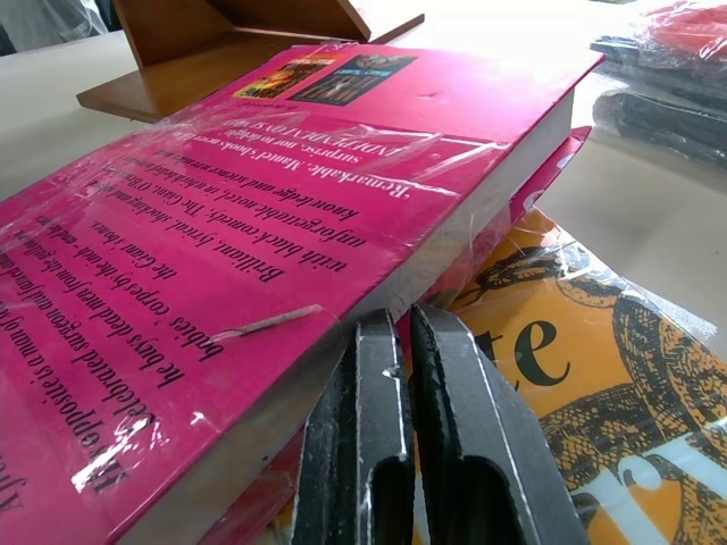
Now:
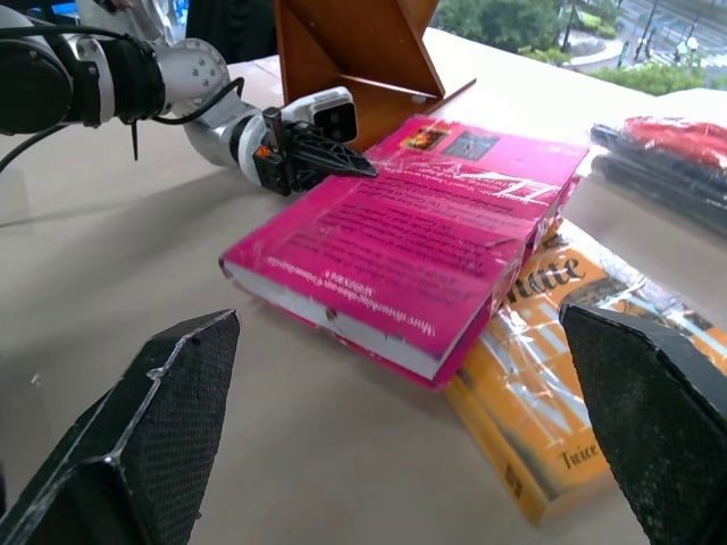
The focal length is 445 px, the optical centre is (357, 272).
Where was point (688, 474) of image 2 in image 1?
on the gripper
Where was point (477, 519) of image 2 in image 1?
out of view
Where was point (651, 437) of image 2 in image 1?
on the gripper
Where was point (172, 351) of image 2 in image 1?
on the gripper
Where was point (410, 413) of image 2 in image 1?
out of view
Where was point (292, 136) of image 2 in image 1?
out of view
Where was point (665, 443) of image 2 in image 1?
on the gripper
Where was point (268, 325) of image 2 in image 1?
out of view
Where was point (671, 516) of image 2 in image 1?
on the gripper
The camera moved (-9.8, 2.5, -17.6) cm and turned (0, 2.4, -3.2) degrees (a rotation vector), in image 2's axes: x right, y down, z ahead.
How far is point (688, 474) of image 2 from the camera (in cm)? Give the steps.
Match in image 1: it moves with the camera, so can't triangulate
Depth by eye: about 6.2 cm
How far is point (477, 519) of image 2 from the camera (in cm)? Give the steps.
Match in image 1: out of view, so can't triangulate
Depth by eye: about 18.7 cm
